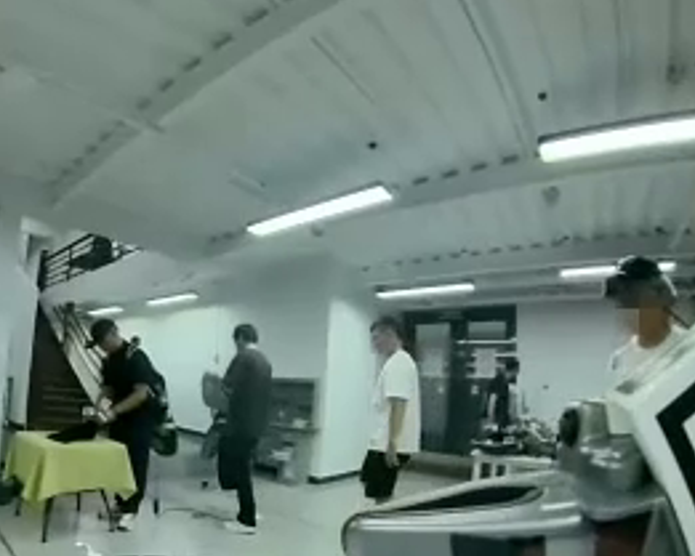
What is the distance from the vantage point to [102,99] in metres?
2.186

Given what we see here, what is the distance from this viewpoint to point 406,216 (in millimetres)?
4452

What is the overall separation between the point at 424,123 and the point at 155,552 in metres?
3.393

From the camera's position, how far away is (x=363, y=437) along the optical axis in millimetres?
5838

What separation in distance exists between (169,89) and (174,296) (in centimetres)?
401.3

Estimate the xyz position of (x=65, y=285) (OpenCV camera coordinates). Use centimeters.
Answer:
(-425.3, -4.5, 525.7)

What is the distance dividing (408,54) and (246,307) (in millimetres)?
4202

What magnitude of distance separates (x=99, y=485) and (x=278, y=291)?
383.5 centimetres

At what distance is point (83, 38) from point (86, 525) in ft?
10.448

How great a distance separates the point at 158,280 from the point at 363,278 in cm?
294.7

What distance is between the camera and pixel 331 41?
218.9 cm

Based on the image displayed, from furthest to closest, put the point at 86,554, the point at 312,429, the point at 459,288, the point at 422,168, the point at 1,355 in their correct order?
the point at 459,288, the point at 312,429, the point at 422,168, the point at 1,355, the point at 86,554

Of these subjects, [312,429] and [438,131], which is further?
[312,429]

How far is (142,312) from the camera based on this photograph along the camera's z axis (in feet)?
20.683

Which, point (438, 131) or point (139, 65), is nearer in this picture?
point (139, 65)

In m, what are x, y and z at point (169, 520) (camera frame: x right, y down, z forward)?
(-1.269, 1.934, 2.624)

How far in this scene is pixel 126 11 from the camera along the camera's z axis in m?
1.707

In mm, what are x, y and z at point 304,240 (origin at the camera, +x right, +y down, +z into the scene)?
(-476, -436, 4892)

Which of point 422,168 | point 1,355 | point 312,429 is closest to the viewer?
point 1,355

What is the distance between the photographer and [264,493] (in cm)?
398.6

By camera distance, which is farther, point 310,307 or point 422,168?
point 310,307

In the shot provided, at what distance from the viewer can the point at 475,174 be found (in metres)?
3.633

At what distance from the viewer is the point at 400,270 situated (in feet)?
19.510
